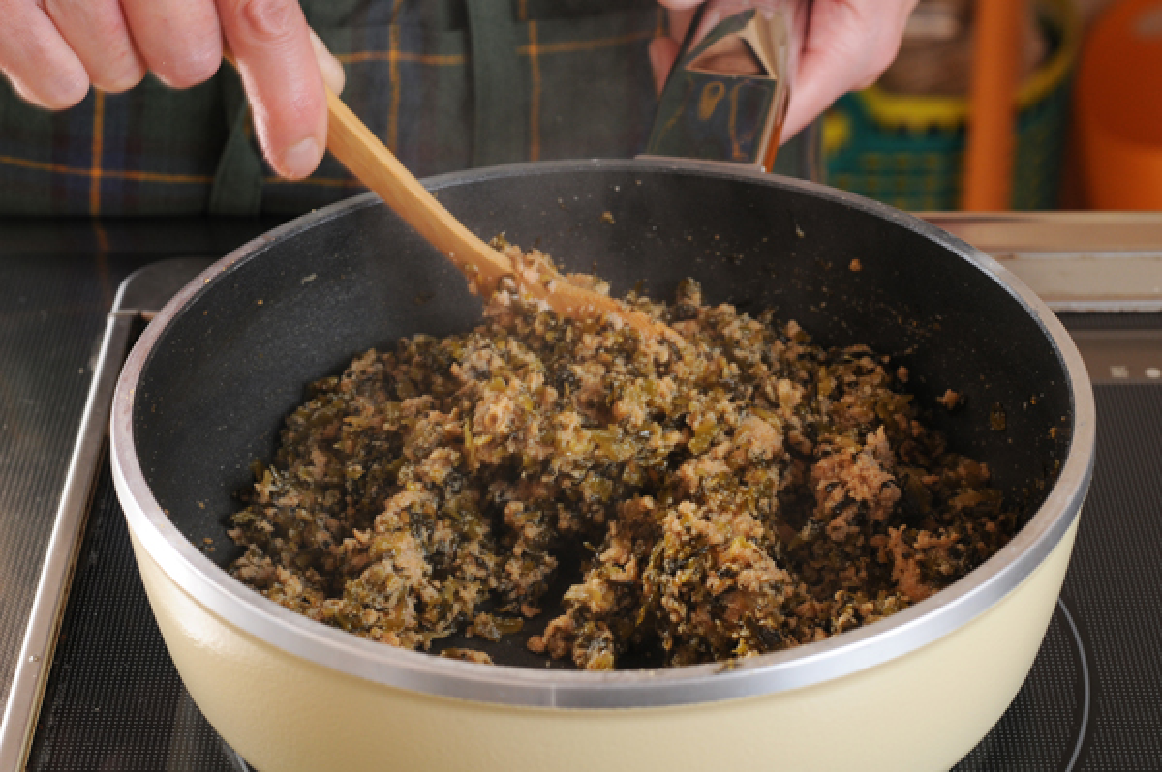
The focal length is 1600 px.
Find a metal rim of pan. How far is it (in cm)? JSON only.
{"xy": [630, 680], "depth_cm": 35.7}
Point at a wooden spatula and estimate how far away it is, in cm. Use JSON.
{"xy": [456, 233], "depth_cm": 50.2}
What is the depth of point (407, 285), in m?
0.548
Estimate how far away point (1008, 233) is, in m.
0.612
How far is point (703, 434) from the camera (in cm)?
49.0
